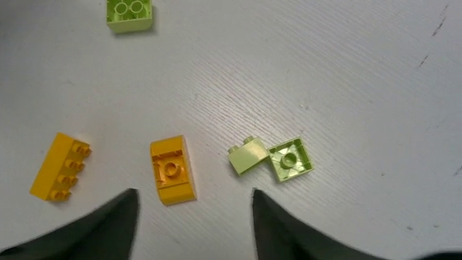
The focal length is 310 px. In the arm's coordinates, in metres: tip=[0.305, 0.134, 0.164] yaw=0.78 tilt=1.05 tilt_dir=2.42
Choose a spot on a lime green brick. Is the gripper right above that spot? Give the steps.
Lime green brick: at (129, 9)
Going straight down, the gripper lands at: (219, 205)
Offset right in the picture: about -0.090 m
Offset up in the picture: about 0.195 m
Picture right, in the arm's axes = (cos(yaw), sin(yaw)) = (cos(0.78), sin(0.78)) = (0.711, 0.703)
Picture up, in the arm's axes = (-sin(yaw), cos(yaw)) = (-0.703, 0.711)
Move = offset right * picture right + offset up * picture up = -0.090 * (0.711, 0.703) + 0.195 * (-0.703, 0.711) = (-0.201, 0.075) m
New position = tip + move = (0.305, 0.134) + (-0.201, 0.075) = (0.104, 0.209) m
Length of the move = sqrt((-0.201)^2 + 0.075^2) = 0.215 m
Lined up (within 0.02 m)? 0.215 >= 0.02, so no
